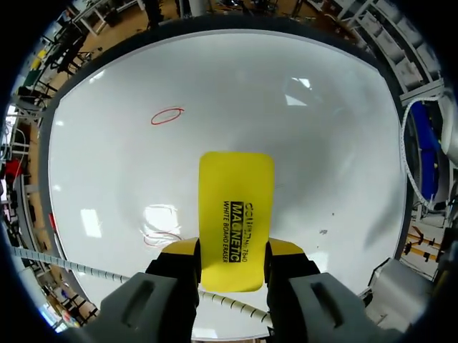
- Find the true width of the yellow eraser @ 236,180.
1) 0.030 metres 2) 0.014 metres 3) 0.020 metres 4) 0.043 metres
- 4) 0.043 metres
- Farther one, the short red stroke @ 169,114 or the yellow eraser @ 236,180?
1) the yellow eraser 2) the short red stroke
- 2) the short red stroke
